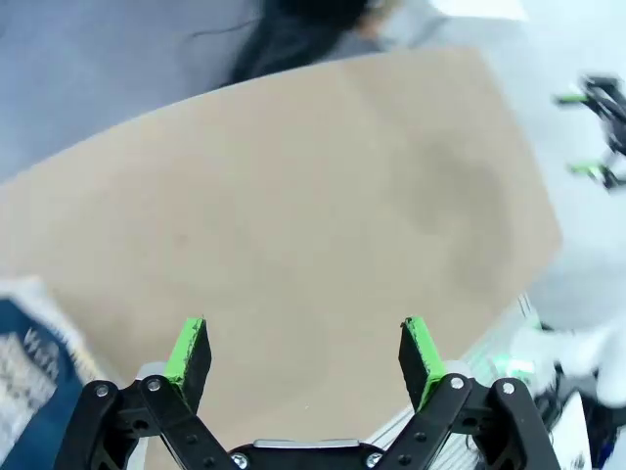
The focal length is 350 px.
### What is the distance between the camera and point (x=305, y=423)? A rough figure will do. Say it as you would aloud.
forty-seven centimetres

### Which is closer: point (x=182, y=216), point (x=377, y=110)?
point (x=182, y=216)

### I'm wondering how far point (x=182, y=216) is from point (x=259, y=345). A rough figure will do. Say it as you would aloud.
twenty centimetres

